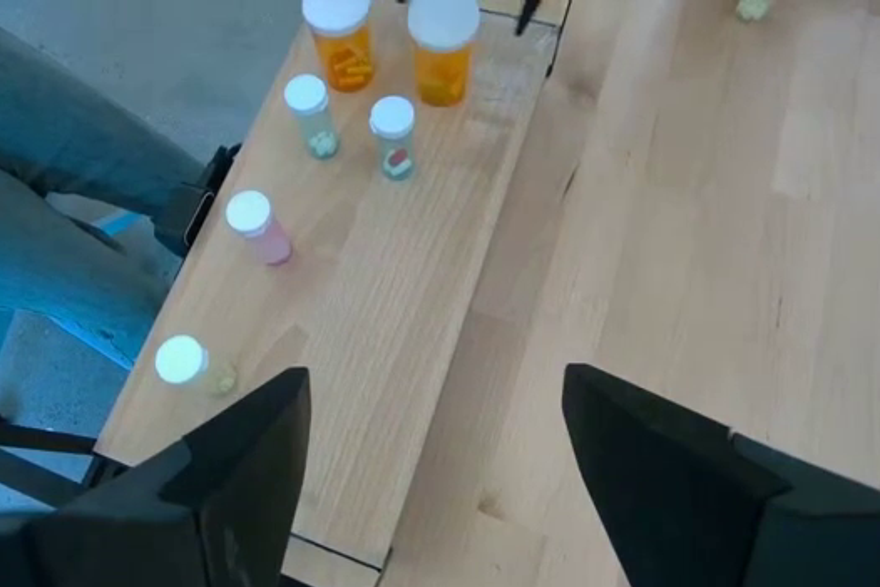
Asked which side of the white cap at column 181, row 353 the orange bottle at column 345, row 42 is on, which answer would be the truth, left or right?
right
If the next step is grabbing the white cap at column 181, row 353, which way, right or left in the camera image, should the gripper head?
left
